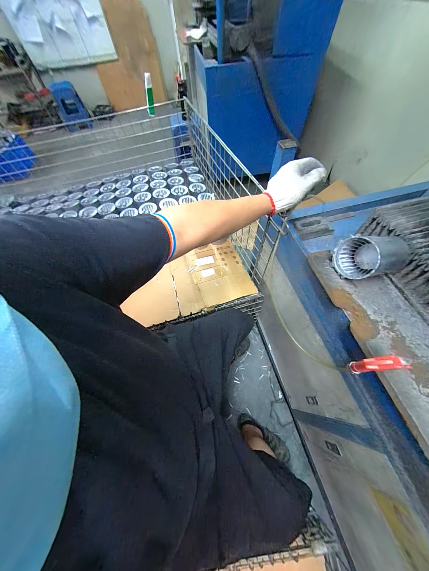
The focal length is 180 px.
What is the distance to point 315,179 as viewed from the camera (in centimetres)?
40.6

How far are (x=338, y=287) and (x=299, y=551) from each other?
0.659 meters

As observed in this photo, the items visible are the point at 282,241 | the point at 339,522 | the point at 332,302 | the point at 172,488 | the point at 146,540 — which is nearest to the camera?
the point at 146,540

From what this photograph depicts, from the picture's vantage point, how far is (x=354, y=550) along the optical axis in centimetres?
59.0

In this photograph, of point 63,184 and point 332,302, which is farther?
point 63,184

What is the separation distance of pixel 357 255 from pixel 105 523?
1.954 ft

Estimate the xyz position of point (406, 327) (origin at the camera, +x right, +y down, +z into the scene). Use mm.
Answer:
(401, 88, 384)

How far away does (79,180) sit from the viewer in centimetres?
104.6

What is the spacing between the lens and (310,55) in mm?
1218

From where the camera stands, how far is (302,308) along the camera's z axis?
582mm

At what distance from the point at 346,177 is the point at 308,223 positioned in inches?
55.03

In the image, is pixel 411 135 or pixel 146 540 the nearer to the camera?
pixel 146 540

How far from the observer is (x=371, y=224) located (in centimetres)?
46.9

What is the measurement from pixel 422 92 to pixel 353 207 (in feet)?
3.918

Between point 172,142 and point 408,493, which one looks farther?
point 172,142

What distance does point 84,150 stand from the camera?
998 mm

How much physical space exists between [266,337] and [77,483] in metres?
0.962

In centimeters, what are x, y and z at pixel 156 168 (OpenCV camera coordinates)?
(-34.6, -69.4, 109.0)

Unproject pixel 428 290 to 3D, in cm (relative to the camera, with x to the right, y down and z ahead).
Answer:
(45.4, 1.0, 39.0)

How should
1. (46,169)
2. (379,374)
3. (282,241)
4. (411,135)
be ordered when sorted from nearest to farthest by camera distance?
(379,374)
(282,241)
(46,169)
(411,135)

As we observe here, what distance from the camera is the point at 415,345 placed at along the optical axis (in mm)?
363

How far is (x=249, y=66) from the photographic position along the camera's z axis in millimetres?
1274

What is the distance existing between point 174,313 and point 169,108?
1.007 m
